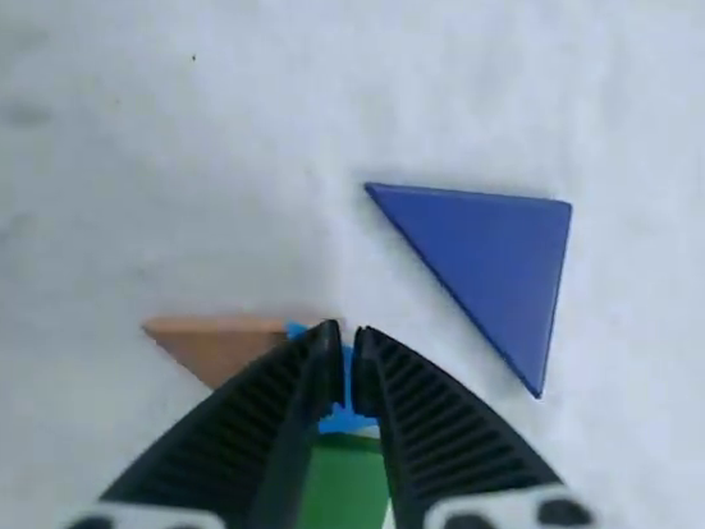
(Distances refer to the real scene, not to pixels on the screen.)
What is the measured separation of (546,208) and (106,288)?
0.105 meters

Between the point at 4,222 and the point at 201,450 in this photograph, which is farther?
the point at 4,222

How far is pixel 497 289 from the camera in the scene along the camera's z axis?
0.131 metres

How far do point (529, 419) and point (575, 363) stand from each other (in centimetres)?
1.9

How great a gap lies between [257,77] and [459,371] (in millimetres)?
85

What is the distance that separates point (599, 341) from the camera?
141 mm

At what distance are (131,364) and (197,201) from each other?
0.045 metres

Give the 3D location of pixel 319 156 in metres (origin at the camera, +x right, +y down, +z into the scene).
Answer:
(-0.008, -0.025, 0.133)

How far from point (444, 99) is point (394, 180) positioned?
21 millimetres

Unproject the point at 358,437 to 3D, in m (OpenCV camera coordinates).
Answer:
(0.002, 0.042, 0.139)

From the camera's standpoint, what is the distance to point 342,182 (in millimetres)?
134

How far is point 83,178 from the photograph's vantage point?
0.446 ft

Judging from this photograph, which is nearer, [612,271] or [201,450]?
[201,450]

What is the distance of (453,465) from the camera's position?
0.088 metres

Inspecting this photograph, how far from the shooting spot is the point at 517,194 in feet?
0.438

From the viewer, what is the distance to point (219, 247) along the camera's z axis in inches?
5.47

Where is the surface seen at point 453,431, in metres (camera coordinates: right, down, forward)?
(0.017, 0.028, 0.096)

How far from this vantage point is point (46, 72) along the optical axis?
131 millimetres

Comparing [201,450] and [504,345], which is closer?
[201,450]

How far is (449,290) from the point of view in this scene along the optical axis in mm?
134

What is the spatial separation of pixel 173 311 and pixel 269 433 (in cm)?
5.8
